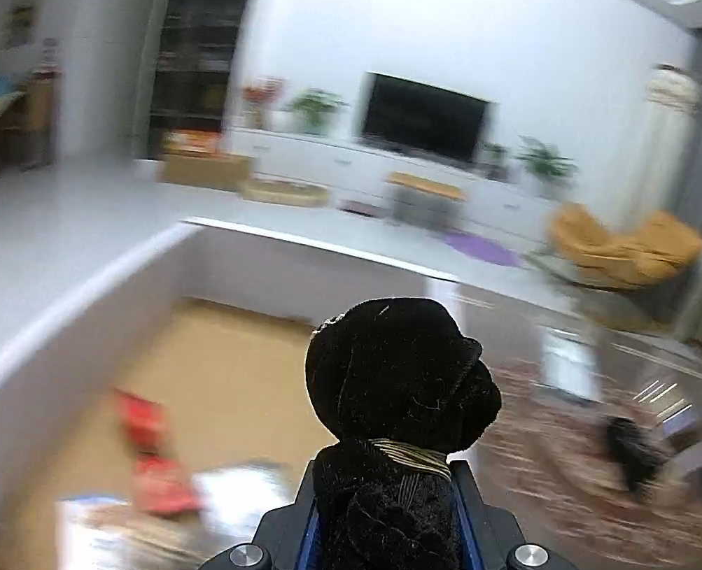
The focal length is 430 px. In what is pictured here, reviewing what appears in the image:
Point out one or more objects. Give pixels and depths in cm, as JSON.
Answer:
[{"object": "black velvet pouch", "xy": [395, 433], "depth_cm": 10.4}, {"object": "white-walled box", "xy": [56, 381], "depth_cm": 29.3}]

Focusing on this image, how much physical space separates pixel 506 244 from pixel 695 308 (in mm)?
1312

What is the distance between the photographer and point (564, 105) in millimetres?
2457

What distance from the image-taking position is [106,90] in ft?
9.858

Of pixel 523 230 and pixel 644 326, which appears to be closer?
pixel 644 326

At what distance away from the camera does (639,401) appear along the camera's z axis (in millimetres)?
509

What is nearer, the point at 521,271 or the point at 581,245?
the point at 581,245

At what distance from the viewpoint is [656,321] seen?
2.214 metres

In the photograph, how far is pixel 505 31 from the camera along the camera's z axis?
236.3 cm

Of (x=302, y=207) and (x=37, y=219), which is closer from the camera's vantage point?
(x=37, y=219)

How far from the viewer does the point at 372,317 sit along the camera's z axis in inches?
4.67

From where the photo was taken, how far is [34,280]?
1.412 meters

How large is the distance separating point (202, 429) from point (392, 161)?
2588 millimetres

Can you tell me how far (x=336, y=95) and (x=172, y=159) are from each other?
46.50 inches

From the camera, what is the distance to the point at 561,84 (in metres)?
2.409

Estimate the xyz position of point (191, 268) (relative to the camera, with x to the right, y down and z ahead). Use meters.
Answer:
(-0.199, -0.026, 0.516)

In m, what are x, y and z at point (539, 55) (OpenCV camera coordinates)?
(1.181, -1.584, 2.374)

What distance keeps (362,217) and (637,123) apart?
2.035 m
